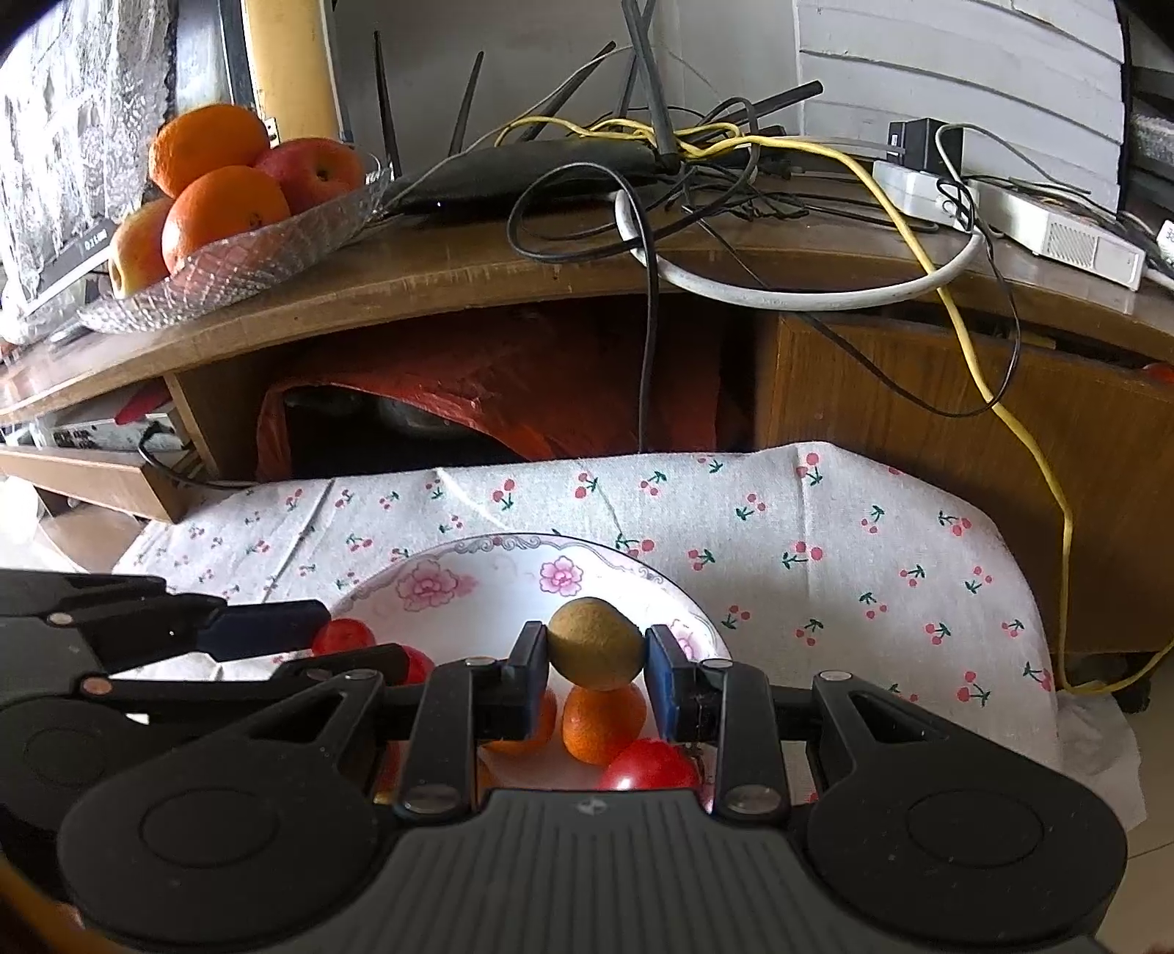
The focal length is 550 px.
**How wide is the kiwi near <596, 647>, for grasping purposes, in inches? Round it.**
about 1 inch

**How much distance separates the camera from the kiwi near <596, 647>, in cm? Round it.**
about 13 centimeters

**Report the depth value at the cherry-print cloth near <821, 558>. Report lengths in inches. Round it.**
about 9 inches

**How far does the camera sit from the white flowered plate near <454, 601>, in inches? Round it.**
about 9 inches

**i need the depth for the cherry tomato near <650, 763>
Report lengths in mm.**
about 153 millimeters

